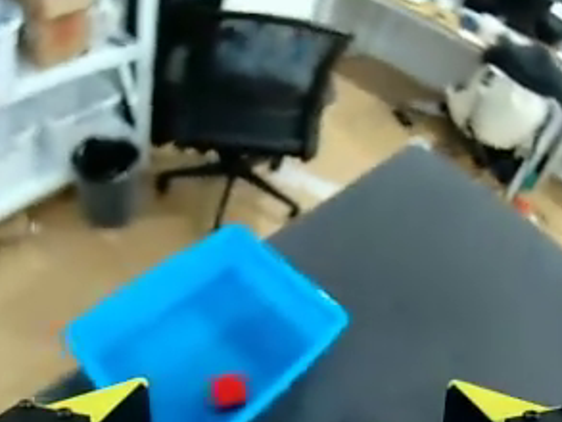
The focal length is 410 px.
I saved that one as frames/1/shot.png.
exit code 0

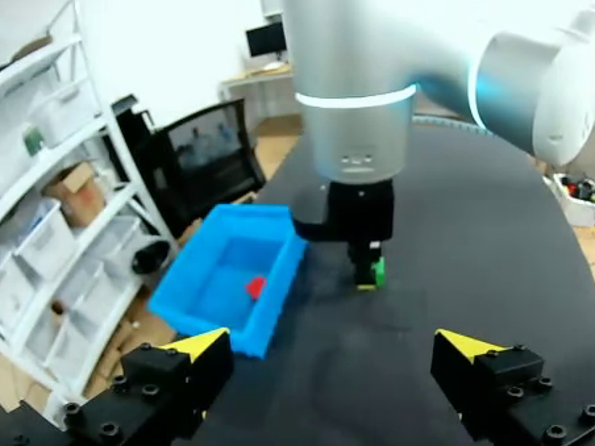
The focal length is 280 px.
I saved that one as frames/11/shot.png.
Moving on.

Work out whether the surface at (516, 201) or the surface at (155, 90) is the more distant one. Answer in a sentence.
Seen from the camera, of the surface at (516, 201) and the surface at (155, 90) the further one is the surface at (155, 90).
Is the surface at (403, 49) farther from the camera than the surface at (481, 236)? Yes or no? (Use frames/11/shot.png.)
No.
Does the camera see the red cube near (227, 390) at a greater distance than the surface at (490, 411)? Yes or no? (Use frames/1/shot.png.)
Yes.
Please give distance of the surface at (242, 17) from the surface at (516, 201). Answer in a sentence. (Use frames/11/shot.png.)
The distance of the surface at (242, 17) from the surface at (516, 201) is about 3.331 meters.
